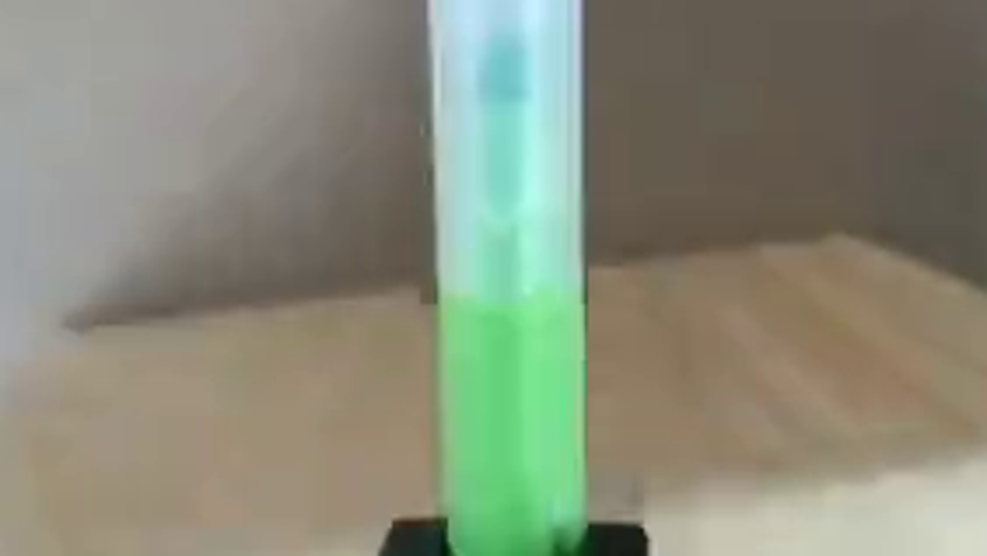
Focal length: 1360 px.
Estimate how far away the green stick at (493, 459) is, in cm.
14.2
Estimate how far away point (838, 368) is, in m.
0.301
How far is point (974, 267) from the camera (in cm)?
46.7
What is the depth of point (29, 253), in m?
0.407
